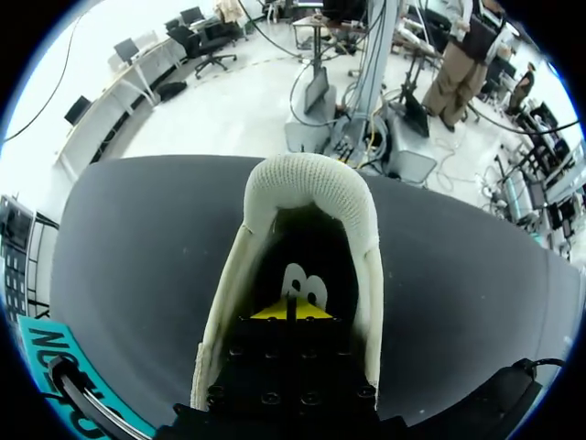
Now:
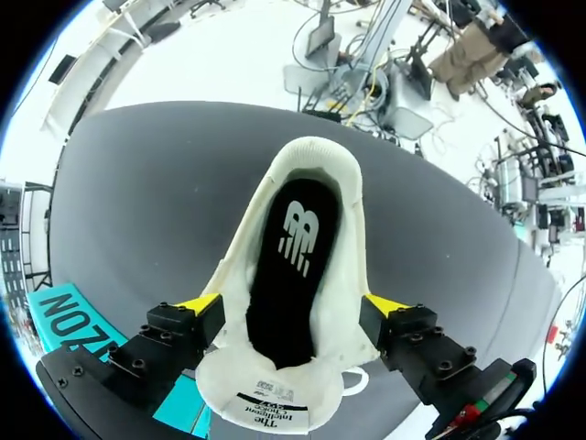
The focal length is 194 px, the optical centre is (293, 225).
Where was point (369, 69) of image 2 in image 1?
[366, 117]
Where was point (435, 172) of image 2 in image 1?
[452, 204]
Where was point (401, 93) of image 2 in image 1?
[400, 135]
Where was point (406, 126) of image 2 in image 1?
[411, 169]
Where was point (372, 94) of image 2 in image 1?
[373, 144]
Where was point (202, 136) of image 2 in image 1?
[196, 191]
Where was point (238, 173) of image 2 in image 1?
[232, 232]
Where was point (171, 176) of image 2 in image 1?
[163, 233]
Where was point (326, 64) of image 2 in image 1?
[325, 118]
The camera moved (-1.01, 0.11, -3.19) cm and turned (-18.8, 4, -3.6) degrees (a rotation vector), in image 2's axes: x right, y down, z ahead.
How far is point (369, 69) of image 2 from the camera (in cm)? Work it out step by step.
Match in image 1: (366, 117)
Lens distortion: too large to triangulate
Depth by eye ~ 63.1 cm
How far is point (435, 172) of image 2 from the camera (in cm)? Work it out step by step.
Match in image 1: (452, 204)
Lens distortion: too large to triangulate
Depth by eye ~ 20.4 cm
